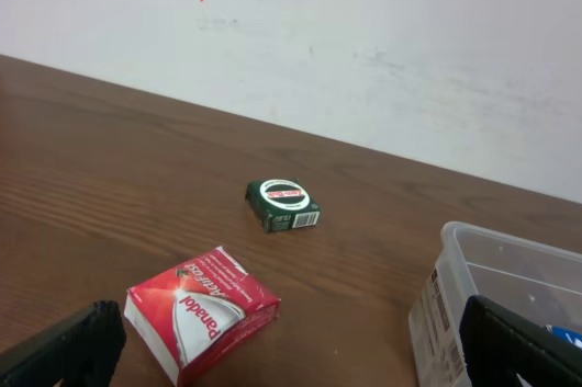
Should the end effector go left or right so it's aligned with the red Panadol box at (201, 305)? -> left
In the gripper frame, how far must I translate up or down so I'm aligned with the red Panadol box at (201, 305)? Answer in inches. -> down by 4.1 in
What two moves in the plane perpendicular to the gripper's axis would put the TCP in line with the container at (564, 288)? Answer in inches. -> right by 9.2 in, down by 5.1 in
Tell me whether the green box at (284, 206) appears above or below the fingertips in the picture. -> above
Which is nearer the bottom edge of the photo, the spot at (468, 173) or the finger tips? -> the finger tips
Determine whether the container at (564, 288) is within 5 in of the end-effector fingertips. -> no
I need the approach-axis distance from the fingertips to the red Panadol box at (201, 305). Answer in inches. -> 4.4 in
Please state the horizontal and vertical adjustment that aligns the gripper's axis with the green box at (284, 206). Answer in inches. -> right by 0.1 in, down by 4.2 in
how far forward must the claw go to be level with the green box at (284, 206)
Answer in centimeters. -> 25.9 cm
